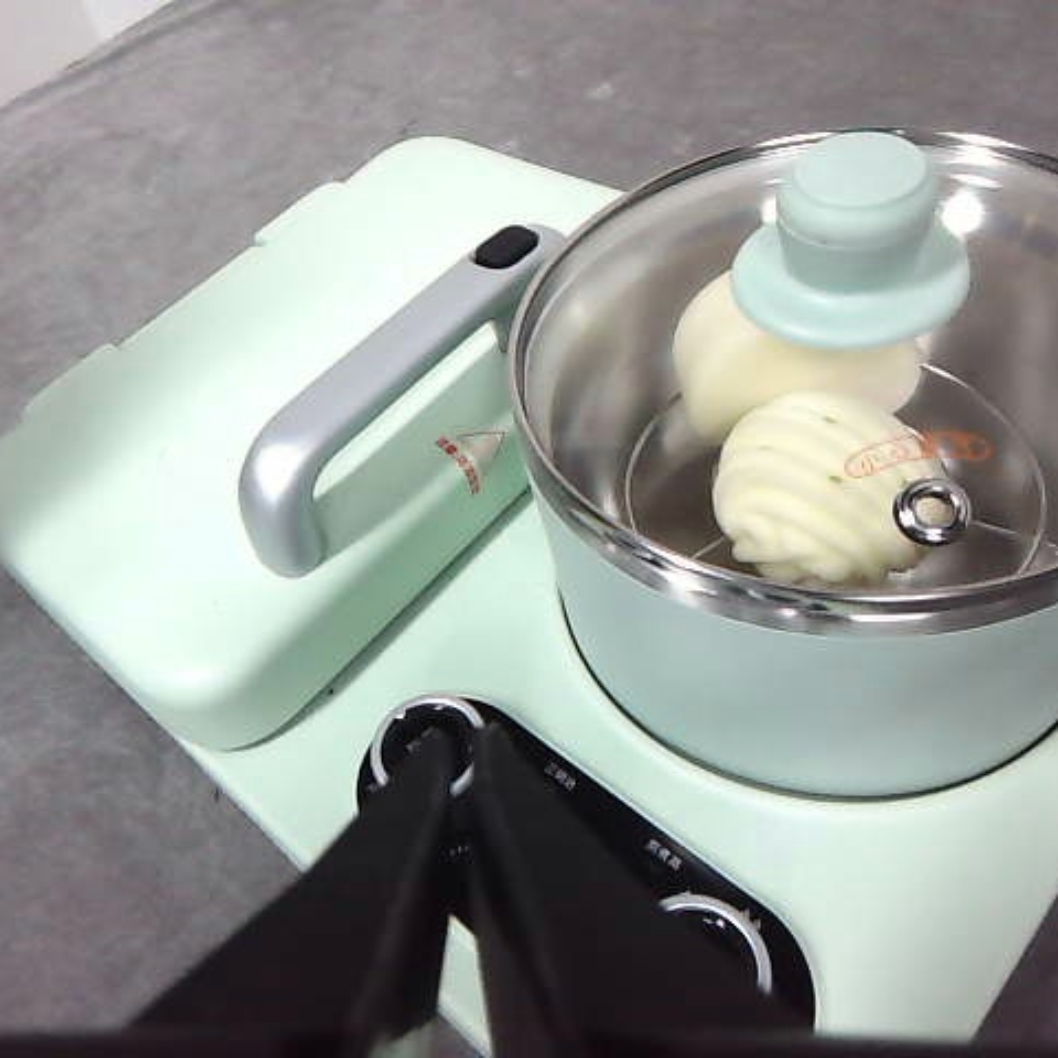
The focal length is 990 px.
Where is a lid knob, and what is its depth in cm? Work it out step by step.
Pixel: (858, 265)
Opposite edges: (804, 153), (876, 345)
Span in the image = sqrt((876 - 804)^2 + (345 - 153)^2) = 205 px
Actual span: about 4.3 cm
Distance from the camera = focal length * actual span / span in the image = 990 * 4.3 / 205 = 20.8 cm
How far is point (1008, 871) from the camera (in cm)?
23.7
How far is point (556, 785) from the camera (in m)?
0.27
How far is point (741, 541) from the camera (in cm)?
25.7
